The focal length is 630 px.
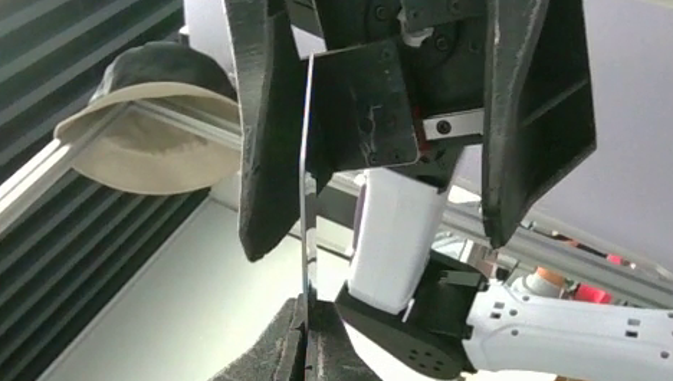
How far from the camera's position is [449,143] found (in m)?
0.258

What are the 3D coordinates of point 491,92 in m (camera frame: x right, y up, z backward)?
(0.044, 0.027, -0.178)

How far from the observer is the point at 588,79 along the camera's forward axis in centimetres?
21.0

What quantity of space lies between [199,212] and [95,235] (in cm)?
91.8

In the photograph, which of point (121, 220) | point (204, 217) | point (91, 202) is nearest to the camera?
point (91, 202)

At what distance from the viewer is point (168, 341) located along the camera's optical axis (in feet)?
11.308

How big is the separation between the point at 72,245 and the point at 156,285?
0.673 meters

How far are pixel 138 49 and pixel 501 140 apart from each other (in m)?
0.833

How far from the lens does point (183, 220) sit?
156.50 inches

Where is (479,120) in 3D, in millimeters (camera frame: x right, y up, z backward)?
(56, 28, -248)

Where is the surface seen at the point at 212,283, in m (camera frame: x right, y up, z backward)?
(-0.746, -0.562, -3.719)

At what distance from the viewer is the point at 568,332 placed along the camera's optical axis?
0.456 m

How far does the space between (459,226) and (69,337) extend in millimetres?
3093

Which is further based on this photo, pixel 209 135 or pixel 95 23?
pixel 95 23

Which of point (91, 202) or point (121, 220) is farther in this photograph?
point (121, 220)

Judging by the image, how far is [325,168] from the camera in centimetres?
25.7

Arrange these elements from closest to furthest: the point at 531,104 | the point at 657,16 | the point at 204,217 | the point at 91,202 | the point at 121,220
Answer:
the point at 531,104 → the point at 657,16 → the point at 91,202 → the point at 121,220 → the point at 204,217

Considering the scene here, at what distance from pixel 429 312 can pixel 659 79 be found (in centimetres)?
34.2

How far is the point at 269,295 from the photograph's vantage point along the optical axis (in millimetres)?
3730

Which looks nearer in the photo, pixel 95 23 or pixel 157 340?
pixel 95 23

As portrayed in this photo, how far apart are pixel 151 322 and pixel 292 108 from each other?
138.60 inches

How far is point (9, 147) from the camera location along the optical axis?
98.14 inches

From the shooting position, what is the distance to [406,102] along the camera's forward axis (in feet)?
0.810
